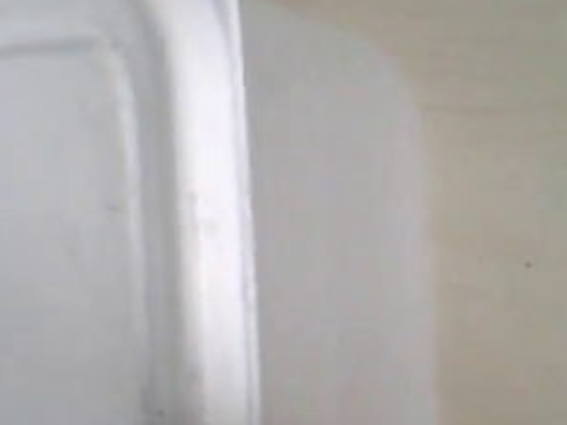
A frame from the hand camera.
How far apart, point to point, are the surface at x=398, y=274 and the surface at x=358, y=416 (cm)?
My estimate is 3 centimeters.

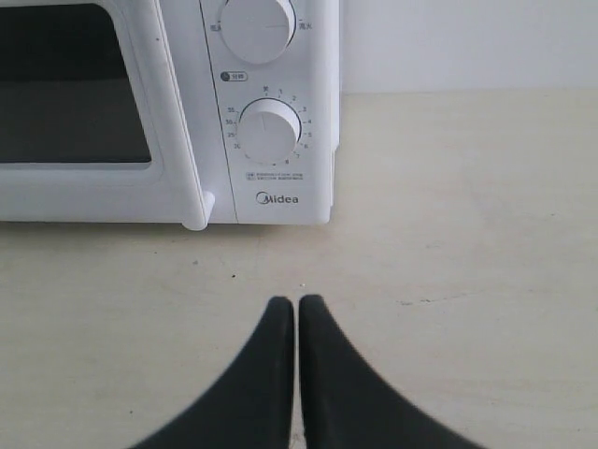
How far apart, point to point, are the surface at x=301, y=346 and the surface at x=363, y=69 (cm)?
My estimate is 61 centimeters.

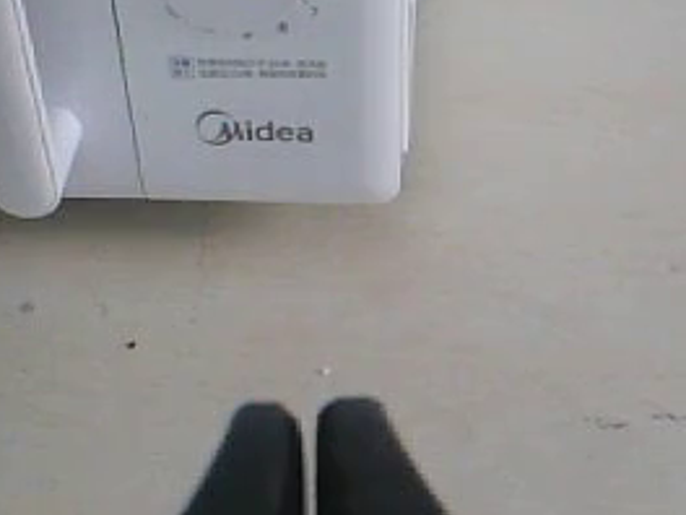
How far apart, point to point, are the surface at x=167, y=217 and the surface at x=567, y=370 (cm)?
My estimate is 14 centimeters.

